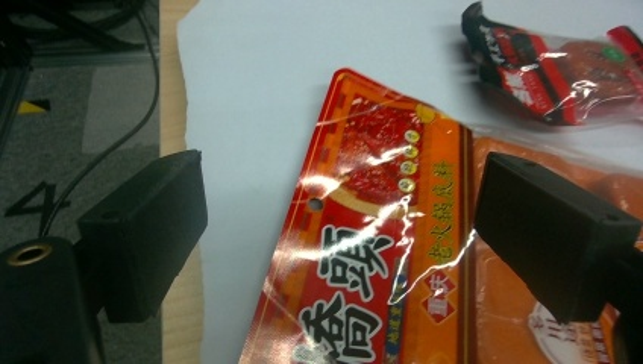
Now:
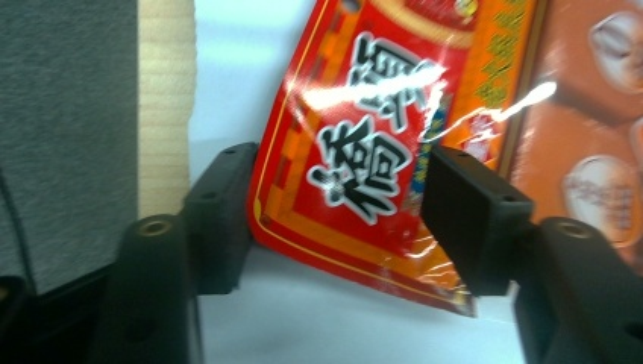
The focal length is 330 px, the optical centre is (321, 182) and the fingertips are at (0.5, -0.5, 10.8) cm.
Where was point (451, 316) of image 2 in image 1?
out of view
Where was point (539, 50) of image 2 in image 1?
[471, 210]
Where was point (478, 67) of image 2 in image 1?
[426, 232]
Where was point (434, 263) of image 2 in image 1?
out of view
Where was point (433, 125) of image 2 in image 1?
[397, 289]
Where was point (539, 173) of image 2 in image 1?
[501, 318]
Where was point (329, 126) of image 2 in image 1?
[307, 307]
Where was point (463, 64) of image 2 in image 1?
[413, 232]
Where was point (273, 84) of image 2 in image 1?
[258, 289]
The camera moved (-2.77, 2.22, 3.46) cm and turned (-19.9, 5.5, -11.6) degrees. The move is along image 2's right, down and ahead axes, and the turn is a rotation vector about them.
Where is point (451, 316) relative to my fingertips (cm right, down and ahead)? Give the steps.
Match in image 1: out of view, so can't triangulate
Estimated depth: about 12.4 cm
Right of the camera = (x - centre x) * depth / focal length = (451 - 321) * 12.4 / 330 = 4.9 cm
Down from the camera = (y - centre y) * depth / focal length = (316 - 182) * 12.4 / 330 = 5.0 cm
Offset = (right, down, depth) - fingertips = (4.9, 5.0, 12.4) - (0.5, -0.5, 10.8) = (4.4, 5.5, 1.6) cm
Would the fingertips close on that exact spot? no
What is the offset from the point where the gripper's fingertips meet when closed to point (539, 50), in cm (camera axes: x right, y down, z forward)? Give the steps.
Match in image 1: (471, 210)
Lens distortion: small
Without the rotation = (471, 210) rotated by (19.9, -5.5, 11.6) degrees = (439, 122)
Shift in x = 439 - 539 = -100 px
Pixels from centre = 439 - 321 = 118 px
Depth = (focal length * move right - pixels from centre * move ahead) / shift = (330 * (-2.77) - 118 * 3.46) / (-100) = (-914.1 - 408.28) / (-100) = -1322.38 / (-100) = 13.2 cm
Right of the camera = (x - centre x) * depth / focal length = (539 - 321) * 13.2 / 330 = 8.7 cm
Down from the camera = (y - centre y) * depth / focal length = (50 - 182) * 13.2 / 330 = -5.3 cm
Offset = (right, down, depth) - fingertips = (8.7, -5.3, 13.2) - (0.5, -0.5, 10.8) = (8.2, -4.8, 2.4) cm
Would the fingertips close on that exact spot? no
